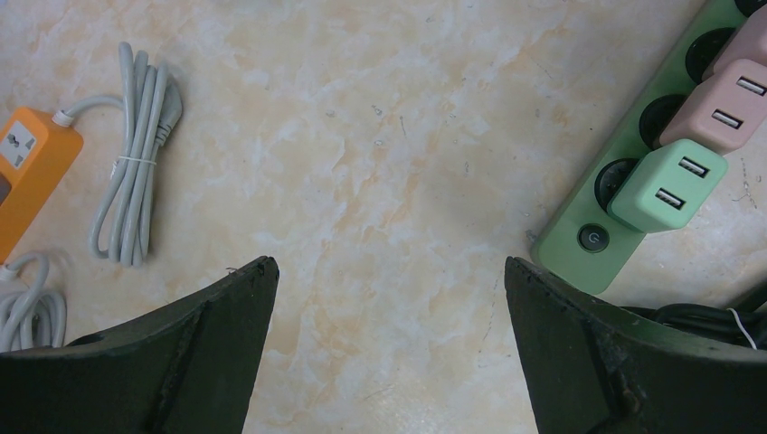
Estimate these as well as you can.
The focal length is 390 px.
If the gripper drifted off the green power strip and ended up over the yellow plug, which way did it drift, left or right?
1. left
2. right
1
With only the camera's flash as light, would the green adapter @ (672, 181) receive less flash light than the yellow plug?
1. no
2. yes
1
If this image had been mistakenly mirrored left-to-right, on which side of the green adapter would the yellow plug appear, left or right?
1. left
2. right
2
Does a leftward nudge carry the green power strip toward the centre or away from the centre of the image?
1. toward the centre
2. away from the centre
1
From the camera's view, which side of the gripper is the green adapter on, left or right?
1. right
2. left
1
